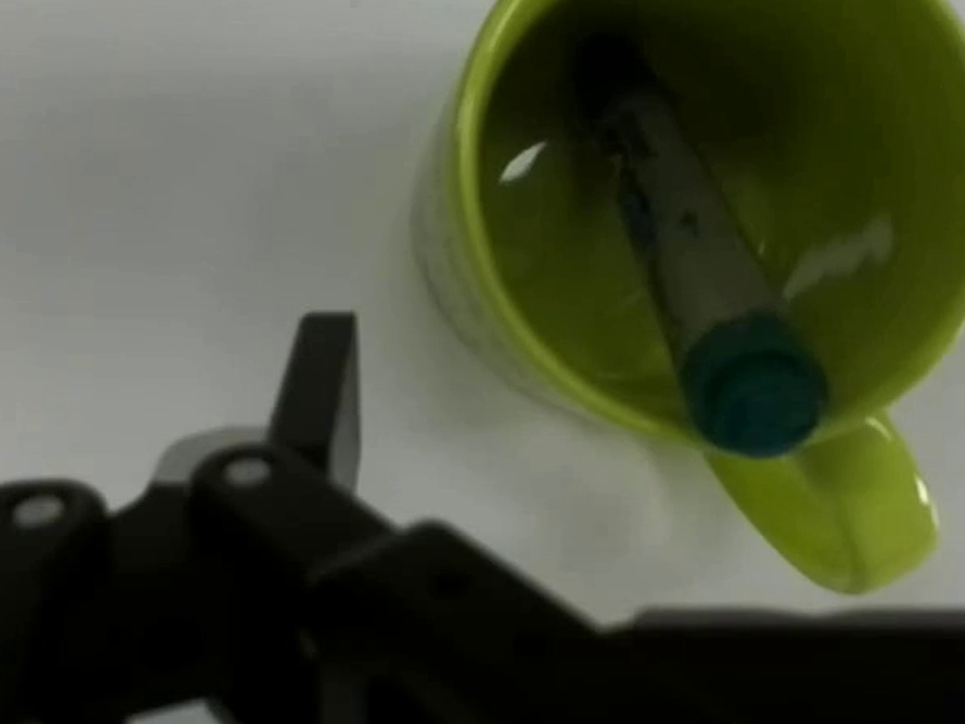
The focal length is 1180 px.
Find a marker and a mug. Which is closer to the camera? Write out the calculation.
Marker: at (750, 377), depth ≈ 16.0 cm
Mug: at (800, 39), depth ≈ 21.7 cm
Comparison: 16.0 < 21.7
Closer to the camera: marker
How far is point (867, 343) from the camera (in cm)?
19.4
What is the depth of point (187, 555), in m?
0.112
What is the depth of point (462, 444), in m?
0.261
